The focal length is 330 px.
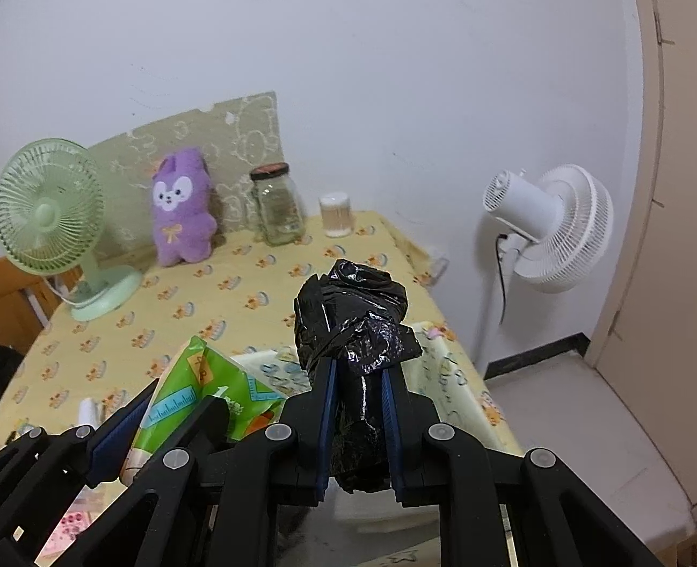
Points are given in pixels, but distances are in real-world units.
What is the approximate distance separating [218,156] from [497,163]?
24.31 inches

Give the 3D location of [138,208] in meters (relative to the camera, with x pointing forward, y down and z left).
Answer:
(0.608, -0.165, 0.461)

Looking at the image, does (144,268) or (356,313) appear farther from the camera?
(144,268)

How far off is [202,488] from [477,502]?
6.2cm

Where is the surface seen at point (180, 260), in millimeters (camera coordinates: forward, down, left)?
(578, -45, 324)

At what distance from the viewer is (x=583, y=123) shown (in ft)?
2.11

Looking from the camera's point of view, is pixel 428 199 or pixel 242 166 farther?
pixel 428 199

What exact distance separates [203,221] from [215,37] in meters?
0.37

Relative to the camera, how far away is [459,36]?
0.52 meters

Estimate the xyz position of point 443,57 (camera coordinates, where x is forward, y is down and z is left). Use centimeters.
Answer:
(54.8, -46.7, -19.2)

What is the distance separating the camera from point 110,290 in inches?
19.32

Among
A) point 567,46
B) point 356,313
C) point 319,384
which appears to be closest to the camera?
point 319,384

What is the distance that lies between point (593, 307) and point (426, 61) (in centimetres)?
105.4

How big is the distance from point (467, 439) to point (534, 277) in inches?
24.97

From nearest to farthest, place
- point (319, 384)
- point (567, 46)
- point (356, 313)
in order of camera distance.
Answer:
point (319, 384) → point (356, 313) → point (567, 46)

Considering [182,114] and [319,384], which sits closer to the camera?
[319,384]

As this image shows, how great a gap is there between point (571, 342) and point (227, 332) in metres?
1.29

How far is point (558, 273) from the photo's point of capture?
53.7 centimetres

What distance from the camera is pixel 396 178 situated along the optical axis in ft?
2.22

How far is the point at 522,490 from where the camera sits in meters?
0.06

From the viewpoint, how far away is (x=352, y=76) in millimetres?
553

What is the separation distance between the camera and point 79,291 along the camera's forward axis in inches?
19.01

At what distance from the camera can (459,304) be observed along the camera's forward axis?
888 millimetres
